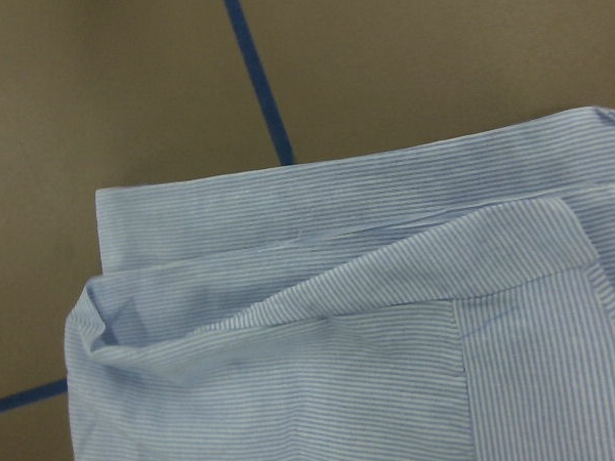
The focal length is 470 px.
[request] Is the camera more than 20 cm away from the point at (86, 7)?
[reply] Yep
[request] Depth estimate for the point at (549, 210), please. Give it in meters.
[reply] Roughly 0.22 m
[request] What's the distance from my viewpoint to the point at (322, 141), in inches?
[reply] Roughly 11 in
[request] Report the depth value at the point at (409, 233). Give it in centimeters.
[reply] Roughly 25 cm
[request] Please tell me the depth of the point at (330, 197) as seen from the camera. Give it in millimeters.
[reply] Roughly 263 mm
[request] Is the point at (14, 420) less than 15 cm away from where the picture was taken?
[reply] Nope
